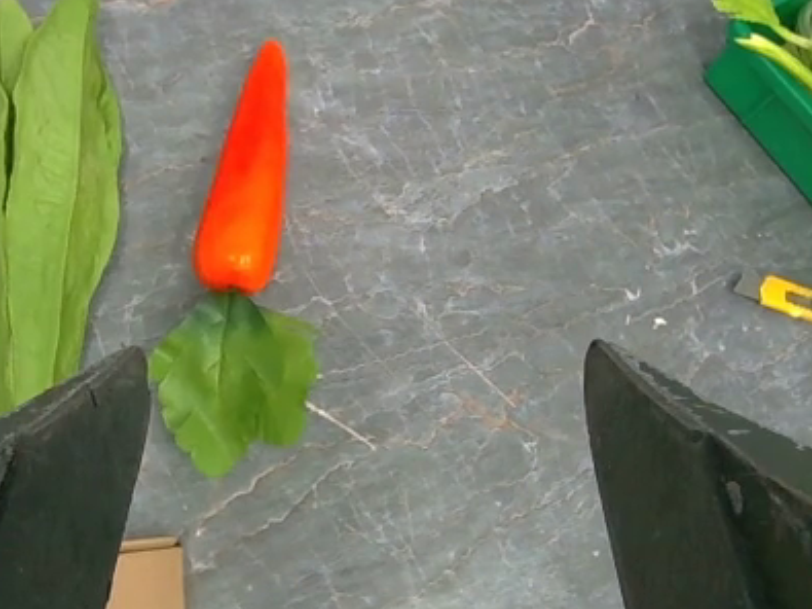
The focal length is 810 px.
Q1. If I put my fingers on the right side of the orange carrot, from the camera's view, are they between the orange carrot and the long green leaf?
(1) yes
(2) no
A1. (2)

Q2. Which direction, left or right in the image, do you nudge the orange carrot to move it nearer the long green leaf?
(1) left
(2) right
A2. (1)

